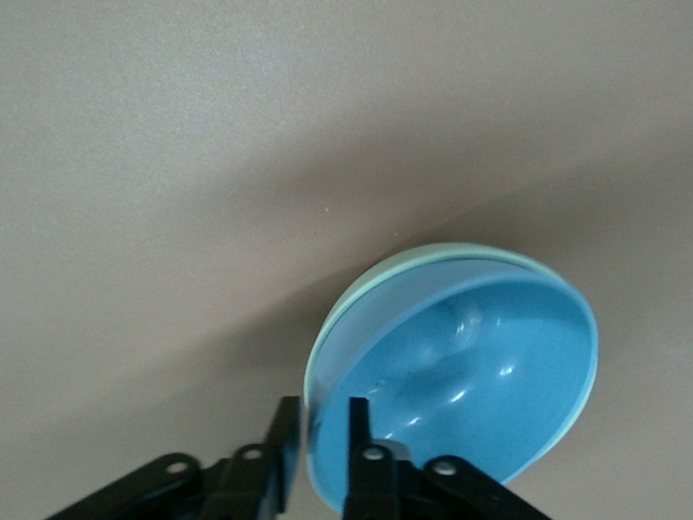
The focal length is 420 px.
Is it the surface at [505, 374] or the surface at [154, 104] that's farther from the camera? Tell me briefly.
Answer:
I'd go with the surface at [505, 374].
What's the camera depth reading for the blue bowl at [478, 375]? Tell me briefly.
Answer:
About 22.2 centimetres from the camera.
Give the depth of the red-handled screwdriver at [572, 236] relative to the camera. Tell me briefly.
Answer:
I can't spot any red-handled screwdriver.
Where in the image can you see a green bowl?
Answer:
[356, 297]
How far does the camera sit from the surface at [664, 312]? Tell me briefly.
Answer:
Somewhere near 25.0 centimetres.
